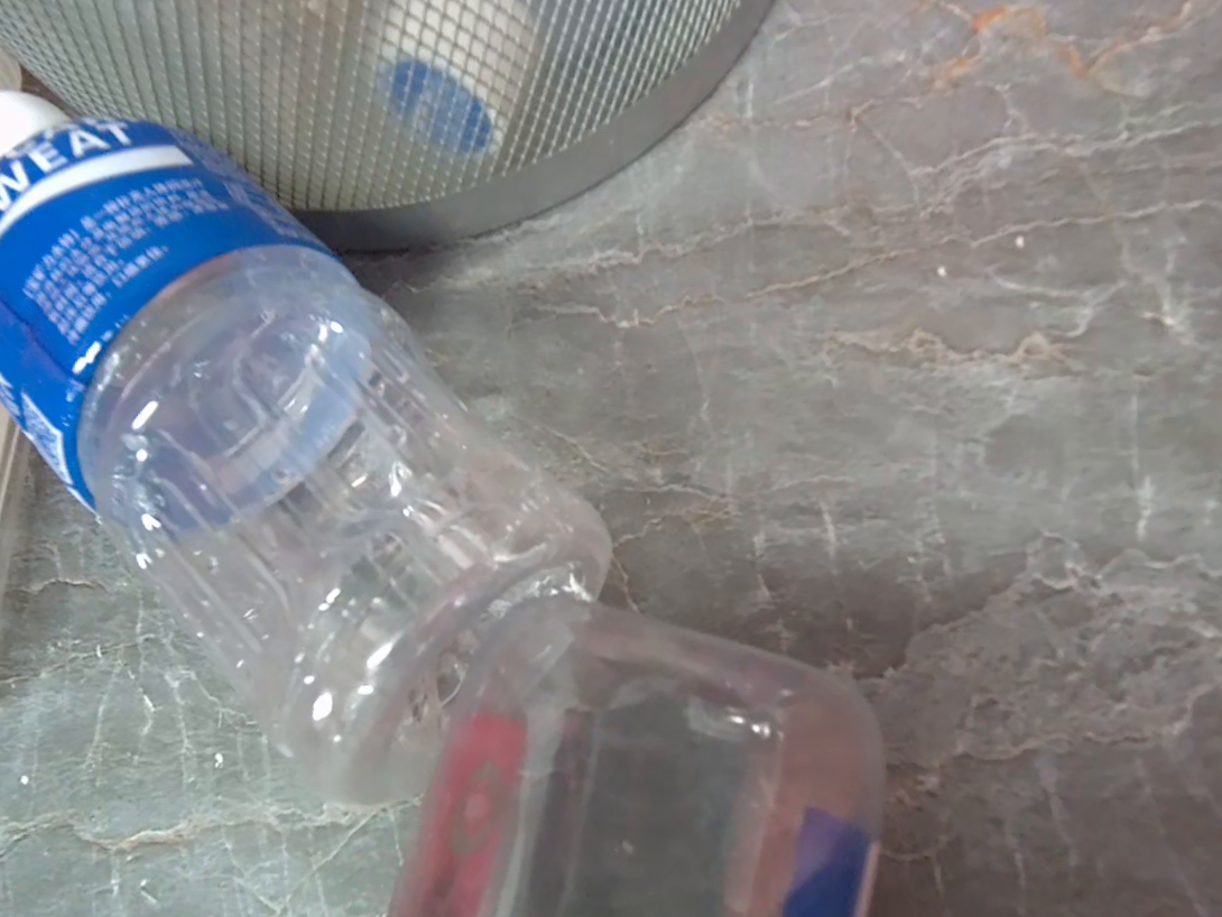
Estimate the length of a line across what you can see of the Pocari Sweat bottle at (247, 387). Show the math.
True span ≈ 5.6 cm
Edge pixels: (107, 527), (355, 281)
Span in pixels = √((355 - 107)² + (527 - 281)²) = 349 px
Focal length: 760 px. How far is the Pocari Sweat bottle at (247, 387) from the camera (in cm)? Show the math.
Distance from the camera = focal length × true span / span in pixels = 760 × 5.6 / 349 = 12.2 cm
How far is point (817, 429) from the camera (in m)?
0.166
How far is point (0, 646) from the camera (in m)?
0.180
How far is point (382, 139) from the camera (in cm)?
15.9
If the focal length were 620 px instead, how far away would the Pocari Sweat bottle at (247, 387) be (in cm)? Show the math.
Distance from the camera = focal length × true span / span in pixels = 620 × 5.6 / 349 = 9.9 cm
